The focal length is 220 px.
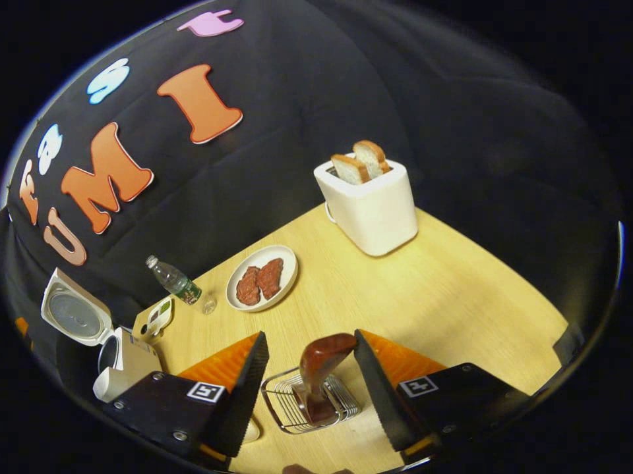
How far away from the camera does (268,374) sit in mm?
272

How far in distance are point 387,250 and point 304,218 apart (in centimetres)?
32.8

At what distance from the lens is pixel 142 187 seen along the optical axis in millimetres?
449

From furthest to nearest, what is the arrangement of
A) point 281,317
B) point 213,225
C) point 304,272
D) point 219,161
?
point 213,225, point 219,161, point 304,272, point 281,317

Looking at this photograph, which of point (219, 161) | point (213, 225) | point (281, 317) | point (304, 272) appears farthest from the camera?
point (213, 225)

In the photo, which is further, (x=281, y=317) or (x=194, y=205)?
(x=194, y=205)

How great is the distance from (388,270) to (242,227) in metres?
0.47

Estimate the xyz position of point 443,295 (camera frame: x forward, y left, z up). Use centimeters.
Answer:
(26.4, -19.2, -9.8)

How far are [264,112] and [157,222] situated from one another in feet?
1.62

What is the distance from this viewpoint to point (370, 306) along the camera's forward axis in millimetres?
312

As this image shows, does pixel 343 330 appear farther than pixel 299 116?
No

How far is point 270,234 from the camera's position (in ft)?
2.22

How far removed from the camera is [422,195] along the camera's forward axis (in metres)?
0.70

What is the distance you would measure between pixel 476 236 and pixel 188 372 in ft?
2.59

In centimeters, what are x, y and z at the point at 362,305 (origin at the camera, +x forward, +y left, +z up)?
(32.1, -7.6, -12.5)

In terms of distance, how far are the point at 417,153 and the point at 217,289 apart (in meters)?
0.79

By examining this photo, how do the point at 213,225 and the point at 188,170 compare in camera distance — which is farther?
the point at 213,225

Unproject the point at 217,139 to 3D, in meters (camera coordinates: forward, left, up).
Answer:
(0.472, 0.265, 0.304)

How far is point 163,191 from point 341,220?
51.6 cm

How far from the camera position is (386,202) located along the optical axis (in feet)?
0.99

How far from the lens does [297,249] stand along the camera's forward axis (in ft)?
1.73

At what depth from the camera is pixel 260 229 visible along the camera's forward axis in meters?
0.66

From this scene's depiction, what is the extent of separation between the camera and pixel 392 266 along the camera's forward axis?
1.168 feet
